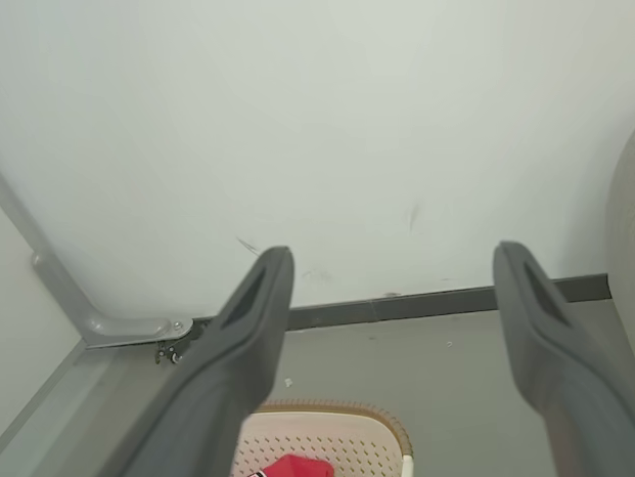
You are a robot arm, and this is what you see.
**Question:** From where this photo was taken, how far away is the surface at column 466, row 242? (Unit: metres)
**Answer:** 0.681 m, roughly.

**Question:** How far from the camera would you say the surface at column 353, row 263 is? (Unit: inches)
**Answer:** It's about 29.5 in away.

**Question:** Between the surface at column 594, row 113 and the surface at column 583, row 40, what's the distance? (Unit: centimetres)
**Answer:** 8.3 cm or so.

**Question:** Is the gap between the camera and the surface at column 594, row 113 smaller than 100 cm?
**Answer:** Yes.

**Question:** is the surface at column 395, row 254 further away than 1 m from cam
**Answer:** No.

